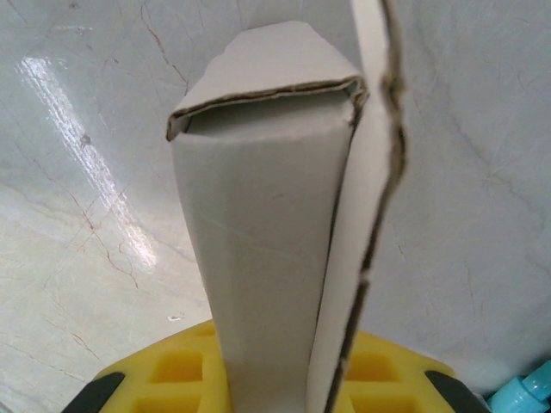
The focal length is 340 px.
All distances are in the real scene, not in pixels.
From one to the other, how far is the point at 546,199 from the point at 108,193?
27.9 centimetres

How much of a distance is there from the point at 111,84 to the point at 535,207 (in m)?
0.272

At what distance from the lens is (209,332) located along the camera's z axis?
0.258 feet

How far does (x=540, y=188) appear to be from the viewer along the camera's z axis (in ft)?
0.724

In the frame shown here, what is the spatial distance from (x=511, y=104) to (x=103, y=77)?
21.8 centimetres

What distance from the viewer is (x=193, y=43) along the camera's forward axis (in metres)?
0.158

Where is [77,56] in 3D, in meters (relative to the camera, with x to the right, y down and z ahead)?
(-0.089, -0.070, 0.155)

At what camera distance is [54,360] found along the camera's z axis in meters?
0.251

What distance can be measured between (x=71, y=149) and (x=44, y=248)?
2.76 inches

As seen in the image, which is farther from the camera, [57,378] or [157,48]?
[57,378]

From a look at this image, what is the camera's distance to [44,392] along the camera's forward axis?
268mm

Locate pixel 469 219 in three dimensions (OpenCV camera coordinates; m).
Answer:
(0.135, 0.008, 0.227)

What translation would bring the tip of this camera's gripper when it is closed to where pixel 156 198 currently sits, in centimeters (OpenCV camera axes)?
(-6.7, -4.1, 10.2)

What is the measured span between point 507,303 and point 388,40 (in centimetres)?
23.9

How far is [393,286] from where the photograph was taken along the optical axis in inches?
9.86

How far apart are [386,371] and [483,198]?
0.647ft

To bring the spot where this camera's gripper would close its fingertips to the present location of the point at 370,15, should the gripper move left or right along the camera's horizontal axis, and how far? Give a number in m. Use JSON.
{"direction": "right", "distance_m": 0.045}

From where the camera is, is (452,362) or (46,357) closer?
(46,357)

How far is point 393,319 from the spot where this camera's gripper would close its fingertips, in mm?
209

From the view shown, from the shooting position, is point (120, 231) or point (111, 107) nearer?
point (111, 107)

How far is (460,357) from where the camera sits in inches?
11.99

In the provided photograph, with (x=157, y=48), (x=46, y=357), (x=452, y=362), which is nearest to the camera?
(x=157, y=48)

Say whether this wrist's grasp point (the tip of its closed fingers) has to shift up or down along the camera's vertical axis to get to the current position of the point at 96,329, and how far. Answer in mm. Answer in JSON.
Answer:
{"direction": "down", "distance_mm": 53}

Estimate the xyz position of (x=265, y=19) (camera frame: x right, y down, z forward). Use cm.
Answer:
(-0.2, -8.7, 15.6)

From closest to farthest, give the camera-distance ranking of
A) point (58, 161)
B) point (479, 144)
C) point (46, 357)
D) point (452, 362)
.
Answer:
point (58, 161) → point (479, 144) → point (46, 357) → point (452, 362)

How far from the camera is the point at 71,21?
0.148 m

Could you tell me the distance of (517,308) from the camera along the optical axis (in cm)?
27.9
